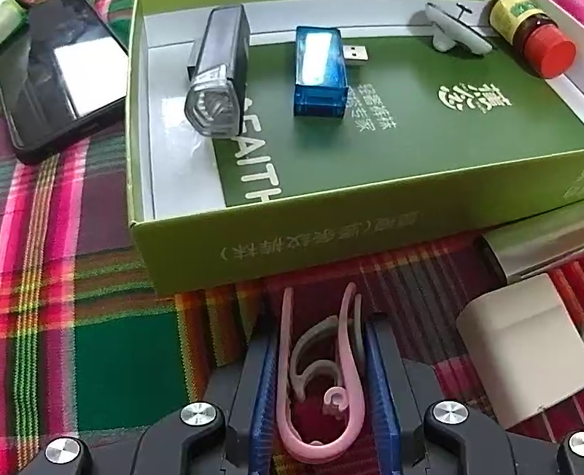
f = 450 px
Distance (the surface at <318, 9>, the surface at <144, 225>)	168 mm
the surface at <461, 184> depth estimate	125 mm
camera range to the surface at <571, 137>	189 mm
